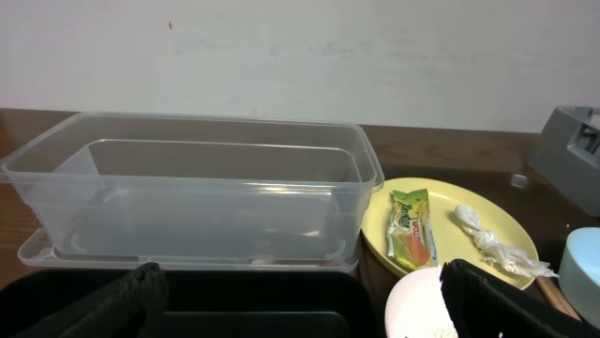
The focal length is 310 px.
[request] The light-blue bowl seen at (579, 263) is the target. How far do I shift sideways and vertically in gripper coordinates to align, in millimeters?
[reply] In the gripper's own frame, pointing the fingers straight at the light-blue bowl seen at (579, 263) calls for a shift of 241 millimeters right and 116 millimeters down.
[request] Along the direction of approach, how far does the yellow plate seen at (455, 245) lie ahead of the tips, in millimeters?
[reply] 194 millimeters.
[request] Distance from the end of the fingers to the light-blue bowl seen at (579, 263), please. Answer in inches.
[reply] About 11.7 inches from the light-blue bowl seen at (579, 263).
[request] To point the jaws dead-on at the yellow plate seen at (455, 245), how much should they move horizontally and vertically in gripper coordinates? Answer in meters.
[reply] The sideways and vertical offset from the gripper's axis to the yellow plate seen at (455, 245) is 0.169 meters right and 0.151 meters down.
